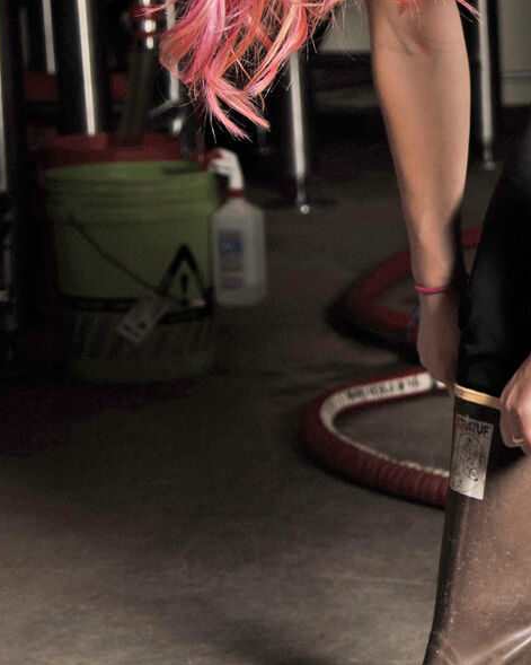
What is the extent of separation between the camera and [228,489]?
220 cm

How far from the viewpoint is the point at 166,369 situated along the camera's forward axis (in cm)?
284

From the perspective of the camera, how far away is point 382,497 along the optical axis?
213cm

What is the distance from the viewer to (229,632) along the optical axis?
173 centimetres

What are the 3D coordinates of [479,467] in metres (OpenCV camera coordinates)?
(0.20, 0.12, 1.29)

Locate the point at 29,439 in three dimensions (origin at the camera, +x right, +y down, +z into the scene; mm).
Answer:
(-410, 185, 2497)

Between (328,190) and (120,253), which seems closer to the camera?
(120,253)

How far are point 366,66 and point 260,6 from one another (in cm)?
455

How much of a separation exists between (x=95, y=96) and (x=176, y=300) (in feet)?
2.78

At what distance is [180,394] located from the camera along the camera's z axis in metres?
2.74

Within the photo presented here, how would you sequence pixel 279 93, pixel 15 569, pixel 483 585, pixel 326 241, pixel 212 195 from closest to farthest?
pixel 483 585, pixel 15 569, pixel 212 195, pixel 326 241, pixel 279 93

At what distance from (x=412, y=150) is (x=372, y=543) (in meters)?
0.74

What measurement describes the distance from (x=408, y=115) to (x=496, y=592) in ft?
1.53

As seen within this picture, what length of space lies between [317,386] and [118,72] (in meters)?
2.22

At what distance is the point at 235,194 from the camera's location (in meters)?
3.44

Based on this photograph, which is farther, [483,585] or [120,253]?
[120,253]

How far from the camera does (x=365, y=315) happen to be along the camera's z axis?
3.06 metres

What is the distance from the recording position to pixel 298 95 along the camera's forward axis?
4.68 m

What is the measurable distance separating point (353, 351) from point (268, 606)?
49.2 inches

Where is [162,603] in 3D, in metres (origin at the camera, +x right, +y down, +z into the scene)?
(-0.13, 0.34, 1.82)

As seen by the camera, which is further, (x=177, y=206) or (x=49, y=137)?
(x=49, y=137)

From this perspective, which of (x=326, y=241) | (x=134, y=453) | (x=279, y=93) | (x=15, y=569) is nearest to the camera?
(x=15, y=569)

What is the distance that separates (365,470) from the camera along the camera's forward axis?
2.13m
